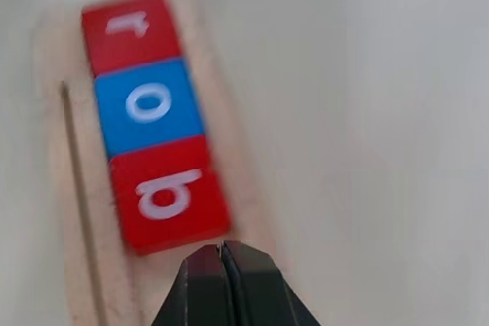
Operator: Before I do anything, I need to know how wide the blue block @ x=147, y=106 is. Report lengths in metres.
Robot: 0.029
